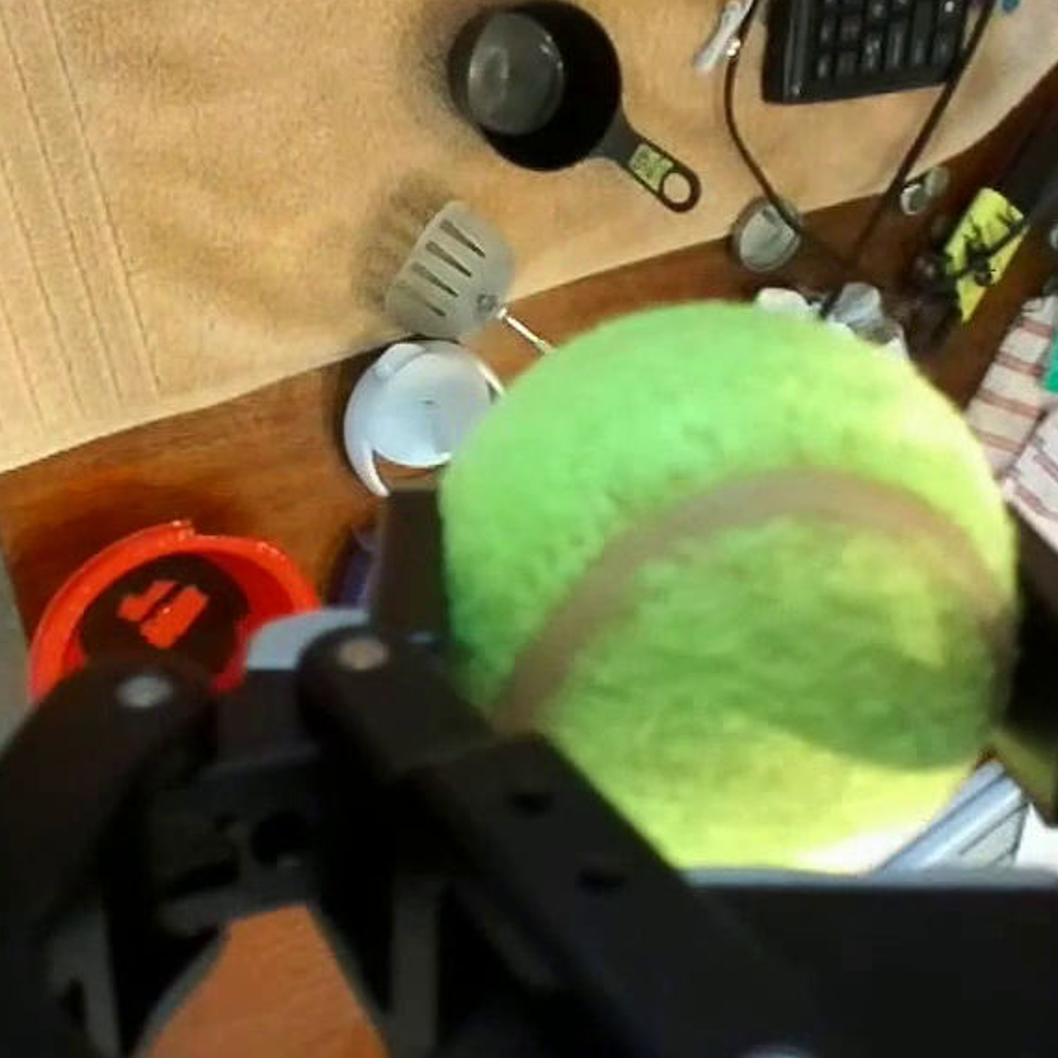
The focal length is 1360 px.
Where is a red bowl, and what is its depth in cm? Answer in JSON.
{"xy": [177, 540], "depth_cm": 67.1}
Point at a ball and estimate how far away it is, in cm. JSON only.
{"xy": [724, 568], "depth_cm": 13.0}
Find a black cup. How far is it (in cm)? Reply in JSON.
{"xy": [540, 86], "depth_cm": 70.3}
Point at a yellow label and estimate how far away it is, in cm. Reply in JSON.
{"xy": [655, 164], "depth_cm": 71.5}
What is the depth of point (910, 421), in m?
0.141
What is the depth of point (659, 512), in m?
0.133
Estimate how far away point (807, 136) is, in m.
0.790
